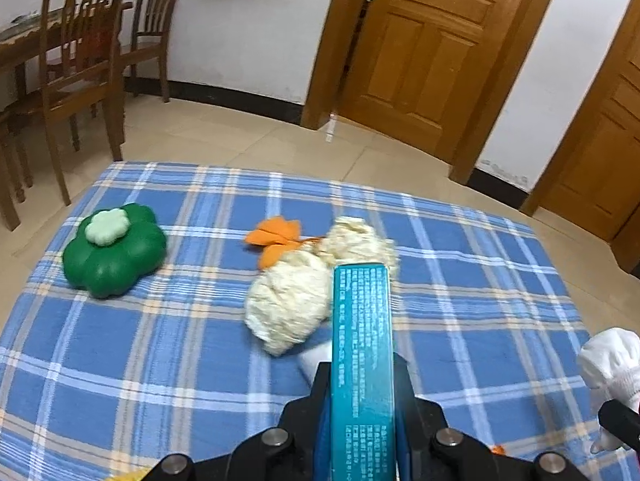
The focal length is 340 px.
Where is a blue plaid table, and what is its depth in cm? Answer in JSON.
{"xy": [97, 390], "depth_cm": 15.6}
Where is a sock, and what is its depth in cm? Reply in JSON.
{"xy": [615, 362], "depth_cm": 16.7}
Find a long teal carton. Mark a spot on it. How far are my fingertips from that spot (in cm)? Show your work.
Where the fingertips would meet: pixel (366, 374), depth ≈ 13.1 cm
Long teal carton: pixel (361, 390), depth ≈ 9.9 cm
Forward = object depth - fingertip depth = 9.9 - 13.1 = -3.2 cm
Right of the fingertips ≈ -0.1 cm
Down from the fingertips ≈ -0.3 cm
Distance = √(forward² + right² + down²) = √((-3.2)² + (-0.1)² + (-0.3)²) = 3.2 cm
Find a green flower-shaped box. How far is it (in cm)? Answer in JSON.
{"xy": [114, 252], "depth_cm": 19.7}
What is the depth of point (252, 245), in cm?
27.5
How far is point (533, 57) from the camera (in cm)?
117.4
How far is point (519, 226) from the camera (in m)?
0.435
